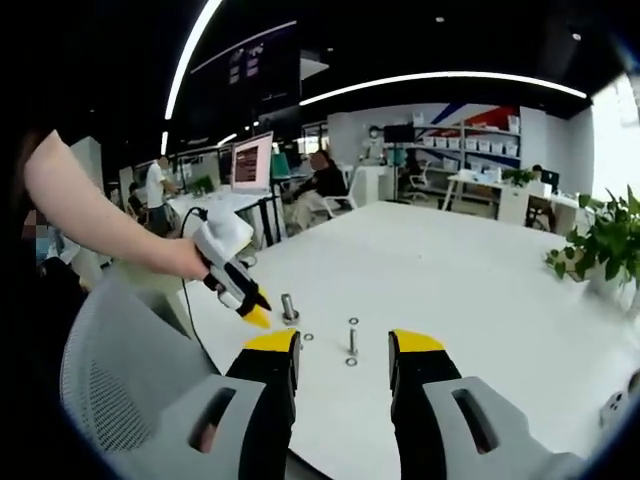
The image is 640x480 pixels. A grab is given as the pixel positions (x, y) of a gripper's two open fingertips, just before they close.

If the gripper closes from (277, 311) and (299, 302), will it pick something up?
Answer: Yes

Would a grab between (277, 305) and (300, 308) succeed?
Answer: Yes

